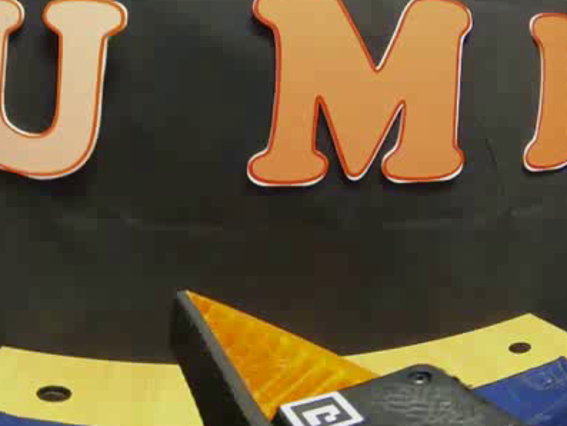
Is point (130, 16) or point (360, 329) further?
point (360, 329)

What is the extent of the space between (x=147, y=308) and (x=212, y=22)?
0.530 metres

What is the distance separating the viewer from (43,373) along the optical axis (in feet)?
2.441

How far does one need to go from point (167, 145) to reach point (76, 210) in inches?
7.37

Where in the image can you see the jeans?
[556, 390]

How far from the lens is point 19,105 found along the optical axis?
0.575 m

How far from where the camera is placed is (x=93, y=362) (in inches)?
32.77

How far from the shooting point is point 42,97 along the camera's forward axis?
1.899 feet

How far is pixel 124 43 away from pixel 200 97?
0.466 ft

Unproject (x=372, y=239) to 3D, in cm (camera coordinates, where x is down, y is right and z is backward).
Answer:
(5.5, 15.2, -76.5)

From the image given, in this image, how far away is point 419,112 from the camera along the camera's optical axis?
68.8 centimetres

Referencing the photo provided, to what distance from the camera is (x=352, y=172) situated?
27.56 inches

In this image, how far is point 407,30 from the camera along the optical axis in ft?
2.122

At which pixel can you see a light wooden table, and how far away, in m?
[63, 372], 0.770 m

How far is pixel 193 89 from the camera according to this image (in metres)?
0.614

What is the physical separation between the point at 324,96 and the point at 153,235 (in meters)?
0.346

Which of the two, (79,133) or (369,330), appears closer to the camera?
(79,133)

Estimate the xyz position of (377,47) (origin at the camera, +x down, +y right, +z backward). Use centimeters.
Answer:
(-25.8, 15.9, -64.8)

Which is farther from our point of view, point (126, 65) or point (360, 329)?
point (360, 329)
